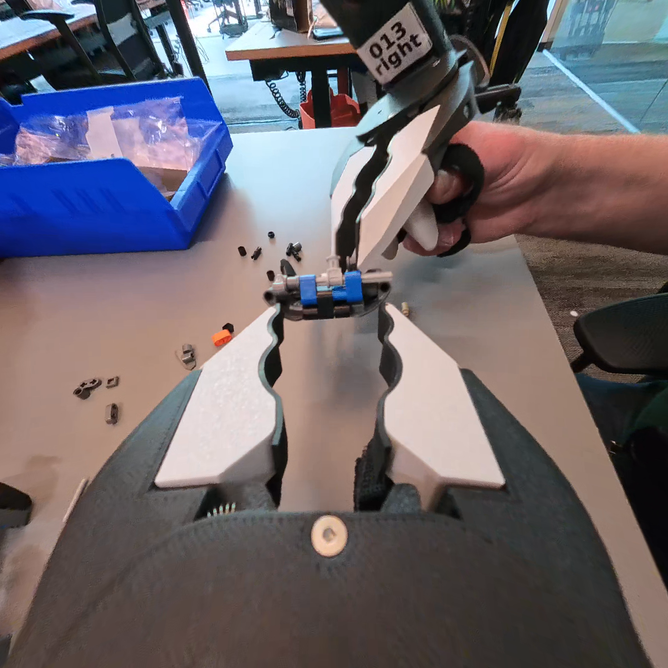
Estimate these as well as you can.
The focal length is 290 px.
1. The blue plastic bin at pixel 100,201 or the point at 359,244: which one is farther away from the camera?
blue plastic bin at pixel 100,201
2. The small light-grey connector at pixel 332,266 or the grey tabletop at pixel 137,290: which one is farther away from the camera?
grey tabletop
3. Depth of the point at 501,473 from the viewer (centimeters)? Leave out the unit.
6.3
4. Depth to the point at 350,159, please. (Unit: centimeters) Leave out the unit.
19.7
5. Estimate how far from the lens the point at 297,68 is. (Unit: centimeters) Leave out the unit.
125.7
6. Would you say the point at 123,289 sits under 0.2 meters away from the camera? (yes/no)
No.
